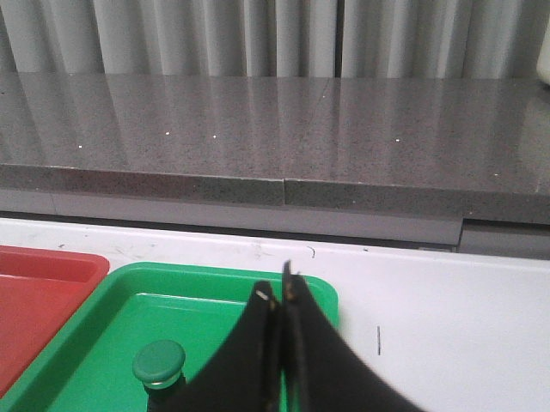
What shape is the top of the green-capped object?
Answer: Round
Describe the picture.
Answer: A dark gripper reaches over a white table holding a green tray with a green-topped dark object in it and a red tray beside it, with a speckled dark countertop behind.
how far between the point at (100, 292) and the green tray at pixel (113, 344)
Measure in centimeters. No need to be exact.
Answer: 6cm
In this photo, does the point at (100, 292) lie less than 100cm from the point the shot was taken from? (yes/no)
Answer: Yes
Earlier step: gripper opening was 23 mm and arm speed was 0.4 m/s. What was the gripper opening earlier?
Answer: The gripper opening was 23 mm.
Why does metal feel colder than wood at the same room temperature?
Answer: Metal conducts heat away from your skin faster than wood does.
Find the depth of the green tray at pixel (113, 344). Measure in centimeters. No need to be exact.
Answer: 42cm
